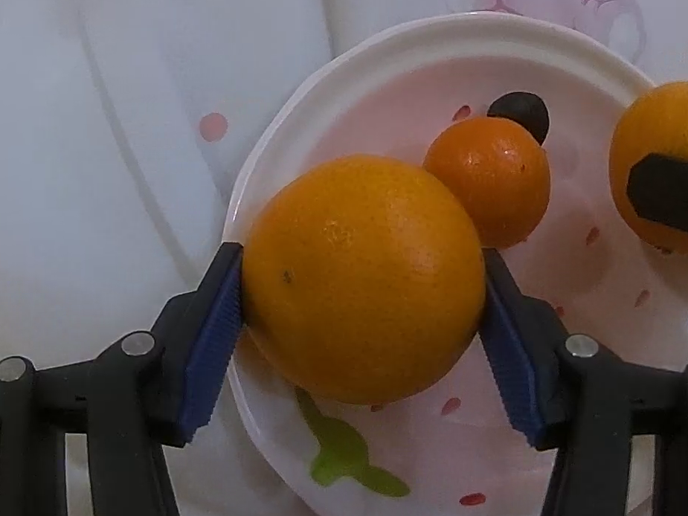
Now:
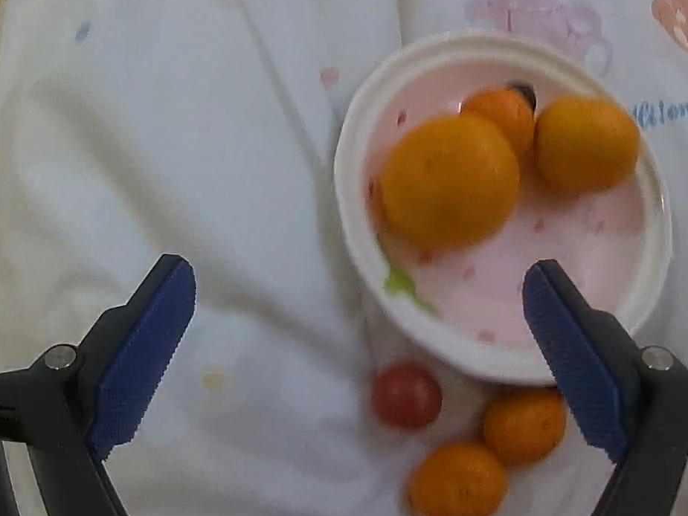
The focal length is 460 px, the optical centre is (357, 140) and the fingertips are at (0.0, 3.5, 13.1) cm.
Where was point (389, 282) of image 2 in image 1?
[320, 463]
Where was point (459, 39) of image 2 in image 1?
[417, 32]
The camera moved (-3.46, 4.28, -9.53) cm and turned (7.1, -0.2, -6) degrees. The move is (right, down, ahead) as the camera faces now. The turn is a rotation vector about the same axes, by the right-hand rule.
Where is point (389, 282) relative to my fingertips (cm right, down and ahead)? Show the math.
Match in image 1: (320, 463)
Lens distortion: too large to triangulate
Depth by eye: about 19.3 cm
Right of the camera: about 1.4 cm
Down from the camera: about 6.2 cm
From the fingertips = (right, down, depth) - fingertips = (1.4, 6.2, 19.3) - (0.0, 3.5, 13.1) = (1.4, 2.7, 6.2) cm
Between the fingers? no
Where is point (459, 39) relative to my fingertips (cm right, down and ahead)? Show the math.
Match in image 1: (417, 32)
Lens distortion: small
With the camera's turn undone = (417, 32) rotated by (-7.1, 0.2, 6) degrees = (425, 97)
Parallax in y = 97 - 39 = 58 px
Pixels from centre = 97 - 140 = -43 px
Depth = (focal length * move down - pixels from centre * move ahead) / parallax = (460 * 4.28 - (-43) * (-9.53)) / 58 = (1968.8 - 409.79) / 58 = 1559.01 / 58 = 26.9 cm
Right of the camera: about 6.2 cm
Down from the camera: about -6.1 cm
From the fingertips = (right, down, depth) - fingertips = (6.2, -6.1, 26.9) - (0.0, 3.5, 13.1) = (6.2, -9.6, 13.8) cm
Between the fingers? no
